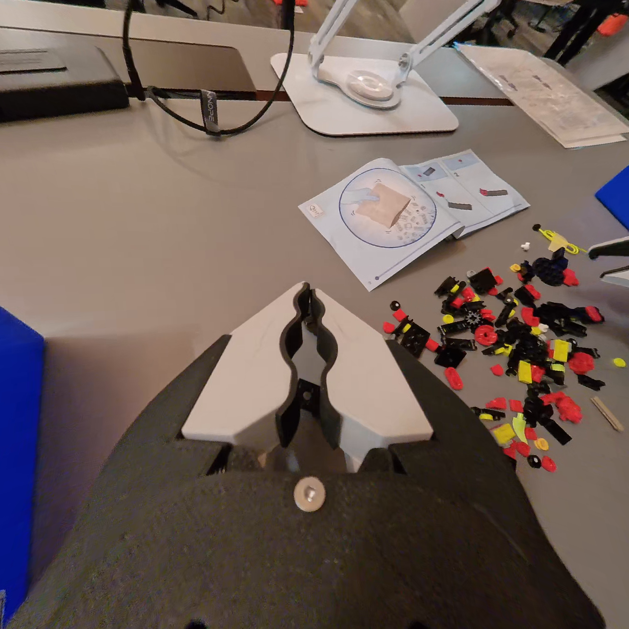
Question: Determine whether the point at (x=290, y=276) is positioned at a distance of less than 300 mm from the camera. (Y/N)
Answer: Y.

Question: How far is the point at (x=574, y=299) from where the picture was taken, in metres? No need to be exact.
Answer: 0.25 m.

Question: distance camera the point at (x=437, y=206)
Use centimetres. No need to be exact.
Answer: 23 cm.

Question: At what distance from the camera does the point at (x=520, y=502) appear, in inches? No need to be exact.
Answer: 2 in.

